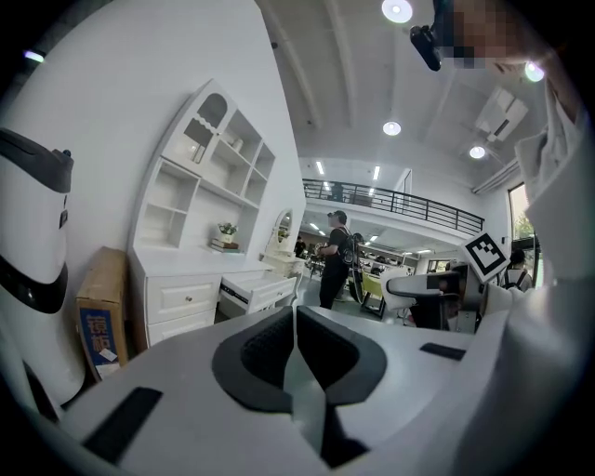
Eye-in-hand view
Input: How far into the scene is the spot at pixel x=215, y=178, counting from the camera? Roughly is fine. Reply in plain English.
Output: The spot at pixel x=215, y=178 lies at roughly 4 ft from the camera.
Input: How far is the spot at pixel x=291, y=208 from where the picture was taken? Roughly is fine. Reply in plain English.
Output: The distance between the lens and the spot at pixel x=291, y=208 is 8 ft.
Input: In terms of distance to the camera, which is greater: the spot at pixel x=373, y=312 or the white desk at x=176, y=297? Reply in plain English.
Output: For the spot at pixel x=373, y=312 versus the white desk at x=176, y=297, the deeper object is the spot at pixel x=373, y=312.
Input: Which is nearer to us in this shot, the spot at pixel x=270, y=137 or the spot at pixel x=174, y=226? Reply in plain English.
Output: In the comparison between the spot at pixel x=270, y=137 and the spot at pixel x=174, y=226, the closer to the camera is the spot at pixel x=174, y=226.
